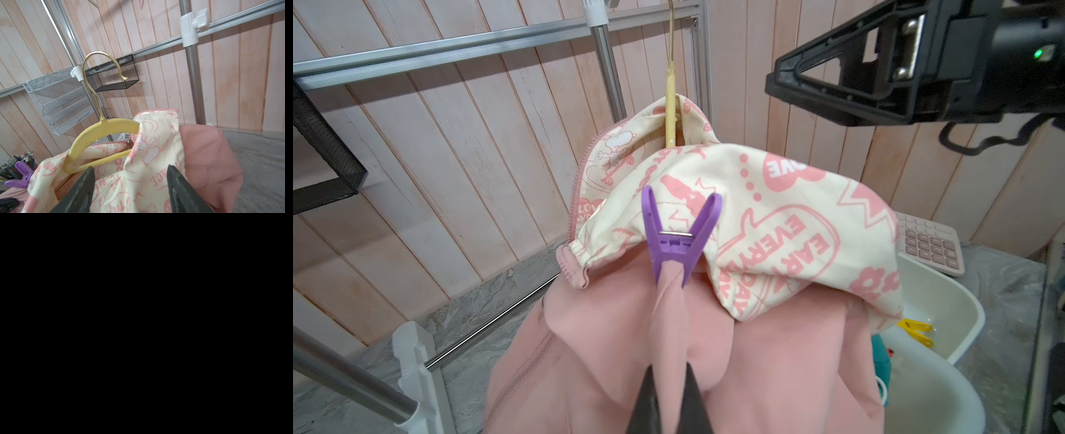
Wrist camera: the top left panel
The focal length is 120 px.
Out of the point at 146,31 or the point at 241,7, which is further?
the point at 146,31

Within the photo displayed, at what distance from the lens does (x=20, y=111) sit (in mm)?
573

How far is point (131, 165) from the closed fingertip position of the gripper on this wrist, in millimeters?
63

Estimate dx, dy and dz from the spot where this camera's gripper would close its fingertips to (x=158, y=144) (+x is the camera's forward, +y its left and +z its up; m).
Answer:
(0.072, -0.029, 0.000)

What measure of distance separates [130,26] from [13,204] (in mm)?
670

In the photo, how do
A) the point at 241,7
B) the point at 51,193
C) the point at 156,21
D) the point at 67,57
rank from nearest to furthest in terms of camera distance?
1. the point at 51,193
2. the point at 241,7
3. the point at 156,21
4. the point at 67,57

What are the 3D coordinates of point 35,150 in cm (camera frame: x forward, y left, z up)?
(63.1, 60.9, -23.4)

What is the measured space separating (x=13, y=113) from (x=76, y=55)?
0.484 meters

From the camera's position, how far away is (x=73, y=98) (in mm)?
702

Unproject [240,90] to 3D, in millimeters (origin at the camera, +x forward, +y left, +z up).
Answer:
(468, -352, 56)

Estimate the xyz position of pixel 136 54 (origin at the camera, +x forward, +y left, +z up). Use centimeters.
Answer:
(57.1, 3.4, 23.5)

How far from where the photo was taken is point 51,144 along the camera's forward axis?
0.687 metres

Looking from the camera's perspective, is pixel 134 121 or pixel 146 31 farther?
pixel 146 31

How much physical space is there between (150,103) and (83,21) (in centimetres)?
63.3

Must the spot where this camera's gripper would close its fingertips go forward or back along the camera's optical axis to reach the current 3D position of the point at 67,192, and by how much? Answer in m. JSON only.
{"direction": "back", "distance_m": 0.031}

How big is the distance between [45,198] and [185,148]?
0.201 metres

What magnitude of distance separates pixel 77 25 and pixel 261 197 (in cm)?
109.0

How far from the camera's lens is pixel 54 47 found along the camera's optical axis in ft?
2.283

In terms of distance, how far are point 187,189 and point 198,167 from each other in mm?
144

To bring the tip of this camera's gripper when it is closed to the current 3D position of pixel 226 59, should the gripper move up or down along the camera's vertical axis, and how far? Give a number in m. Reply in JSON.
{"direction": "up", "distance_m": 0.209}

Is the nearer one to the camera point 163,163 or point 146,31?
point 163,163

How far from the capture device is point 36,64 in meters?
0.628

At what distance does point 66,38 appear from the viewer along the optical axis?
74.4 cm

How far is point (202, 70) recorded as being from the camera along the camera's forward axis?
512mm

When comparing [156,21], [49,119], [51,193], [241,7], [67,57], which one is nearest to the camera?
[51,193]

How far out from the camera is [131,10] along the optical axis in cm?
54.6

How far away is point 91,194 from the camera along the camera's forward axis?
89 millimetres
